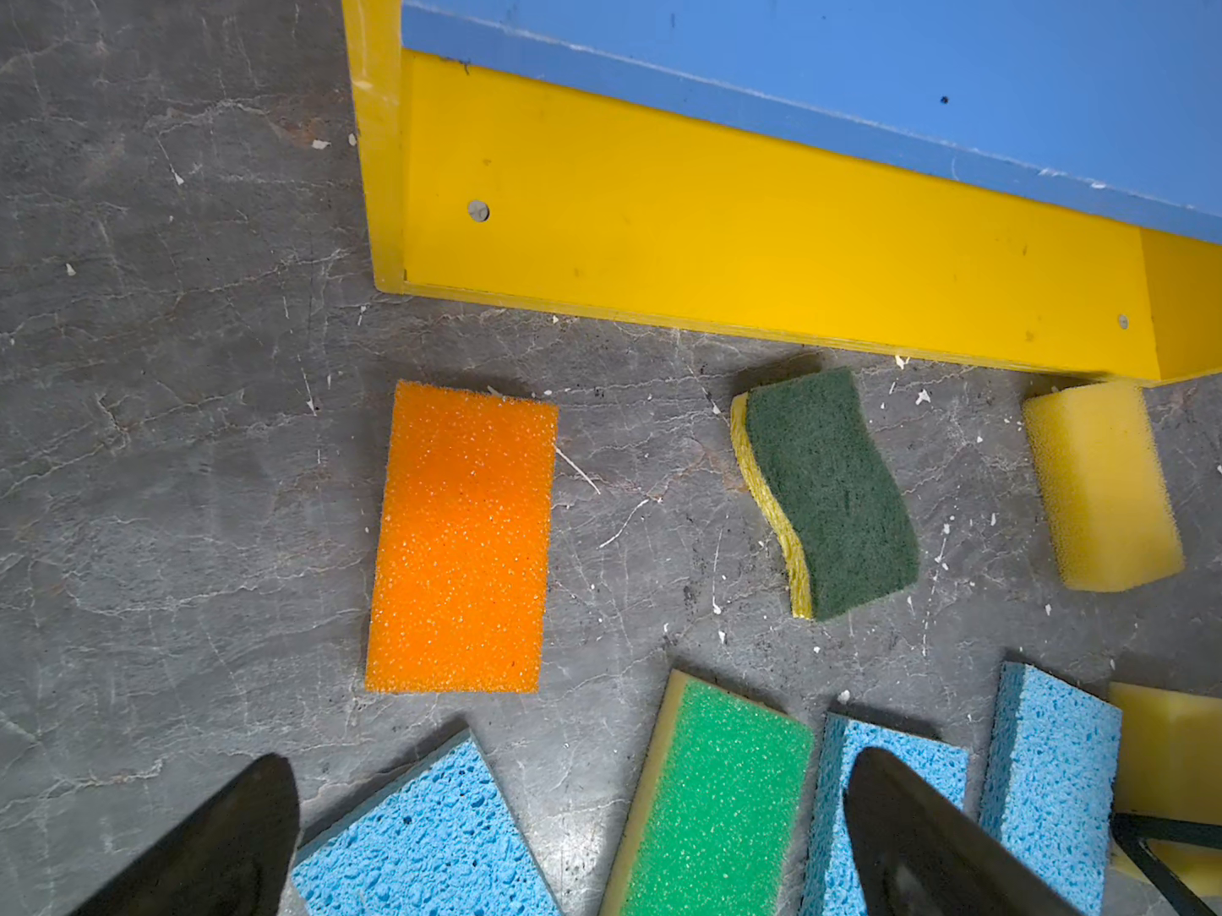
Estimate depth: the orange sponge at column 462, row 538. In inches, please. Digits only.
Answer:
9.1
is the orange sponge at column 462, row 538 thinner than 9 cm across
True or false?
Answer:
True
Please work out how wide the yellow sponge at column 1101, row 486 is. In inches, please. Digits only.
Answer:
2.7
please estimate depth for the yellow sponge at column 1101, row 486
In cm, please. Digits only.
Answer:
32.8
